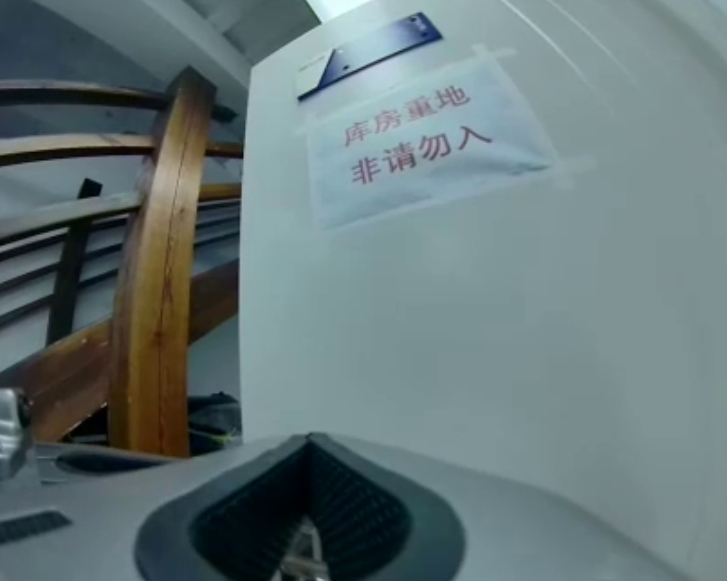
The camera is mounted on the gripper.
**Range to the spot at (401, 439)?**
269 millimetres.

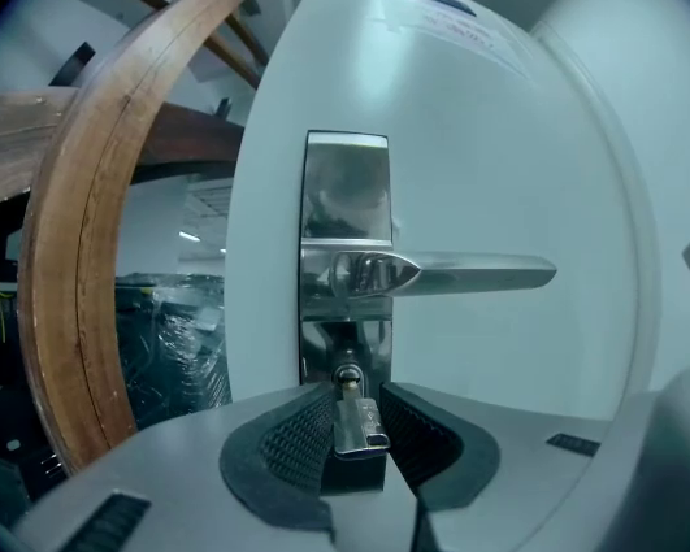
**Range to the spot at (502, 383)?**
144 millimetres.

